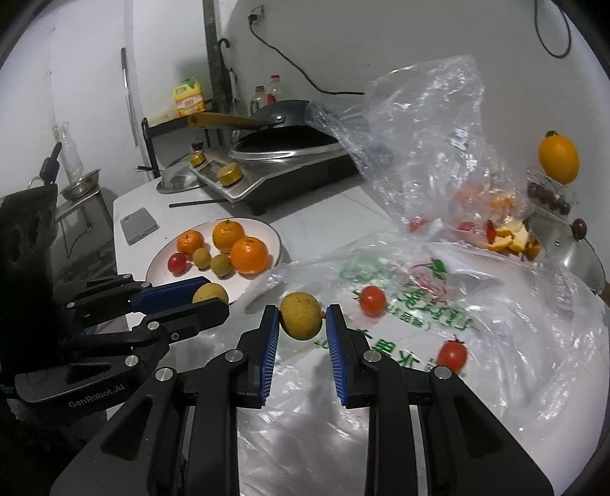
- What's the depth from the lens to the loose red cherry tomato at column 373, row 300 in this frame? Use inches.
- 8.2 in
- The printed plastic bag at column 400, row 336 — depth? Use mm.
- 194 mm
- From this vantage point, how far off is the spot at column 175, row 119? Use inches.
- 32.4 in
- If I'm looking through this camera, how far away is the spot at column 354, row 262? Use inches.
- 10.0 in
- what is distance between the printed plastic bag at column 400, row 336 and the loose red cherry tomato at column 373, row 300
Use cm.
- 4.4 cm
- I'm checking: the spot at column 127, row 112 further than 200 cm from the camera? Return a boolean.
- false
